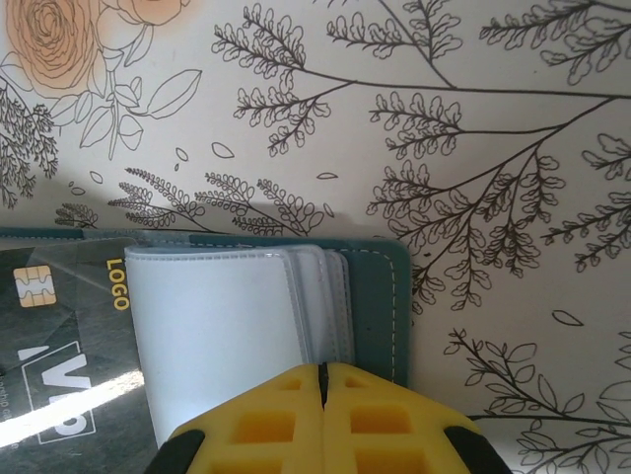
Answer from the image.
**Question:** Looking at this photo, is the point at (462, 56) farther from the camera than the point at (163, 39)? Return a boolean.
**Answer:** false

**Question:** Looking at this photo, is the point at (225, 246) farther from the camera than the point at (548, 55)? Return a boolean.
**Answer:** true

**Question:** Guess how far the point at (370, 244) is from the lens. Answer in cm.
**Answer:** 8.9 cm

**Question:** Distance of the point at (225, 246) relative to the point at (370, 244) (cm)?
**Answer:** 4.0 cm

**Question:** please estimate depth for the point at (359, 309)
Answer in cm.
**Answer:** 9.0 cm

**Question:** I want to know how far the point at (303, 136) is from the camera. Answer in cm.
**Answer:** 9.0 cm

